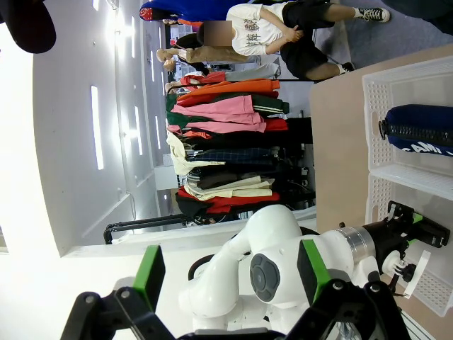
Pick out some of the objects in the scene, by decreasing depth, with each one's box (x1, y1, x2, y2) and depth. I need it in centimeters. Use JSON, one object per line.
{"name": "orange garment", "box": [180, 72, 225, 91], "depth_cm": 314.5}
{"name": "black clothing rack", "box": [103, 79, 316, 244], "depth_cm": 209.8}
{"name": "red garment", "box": [178, 187, 280, 213], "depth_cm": 207.7}
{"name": "cream garment", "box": [184, 176, 274, 200], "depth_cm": 199.2}
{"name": "cream garment", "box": [166, 132, 225, 175], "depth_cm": 196.6}
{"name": "cream garment", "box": [226, 3, 287, 56], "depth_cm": 193.8}
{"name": "pink garment", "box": [167, 125, 182, 135], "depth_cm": 193.1}
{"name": "orange garment", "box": [183, 131, 212, 139], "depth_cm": 185.8}
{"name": "red garment", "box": [264, 118, 289, 132], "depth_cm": 185.6}
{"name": "red garment", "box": [178, 91, 279, 107], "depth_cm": 182.2}
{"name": "orange garment", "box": [178, 79, 280, 102], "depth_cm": 180.8}
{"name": "pink garment", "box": [186, 121, 266, 133], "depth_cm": 178.0}
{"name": "pink garment", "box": [171, 95, 264, 124], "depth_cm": 173.8}
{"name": "white plastic basket", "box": [363, 56, 453, 200], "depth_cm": 35.4}
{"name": "navy blue bag", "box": [379, 104, 453, 157], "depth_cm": 34.7}
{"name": "white plastic basket", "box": [366, 174, 453, 317], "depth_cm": 34.5}

